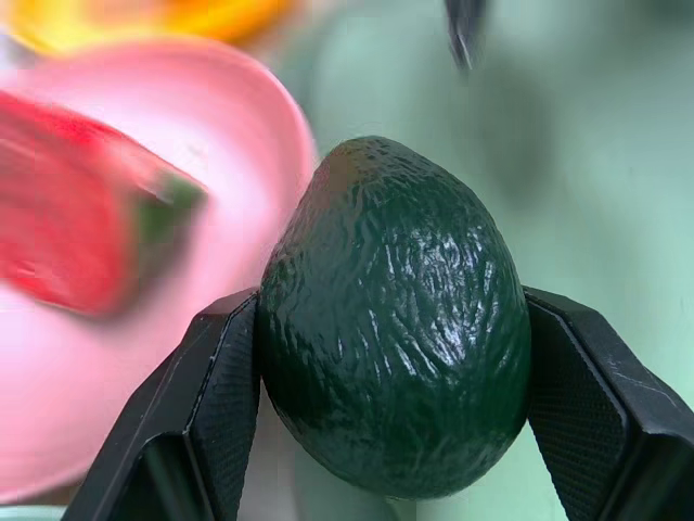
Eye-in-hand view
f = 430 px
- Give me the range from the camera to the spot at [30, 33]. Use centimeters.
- I'd estimate 22.8 centimeters.
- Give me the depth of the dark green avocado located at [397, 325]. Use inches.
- Maybe 2.8 inches.
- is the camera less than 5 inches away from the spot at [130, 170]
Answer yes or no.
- no
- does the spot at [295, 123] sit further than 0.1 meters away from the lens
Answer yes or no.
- yes
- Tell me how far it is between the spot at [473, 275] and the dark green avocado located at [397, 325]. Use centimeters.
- Around 1.7 centimeters.
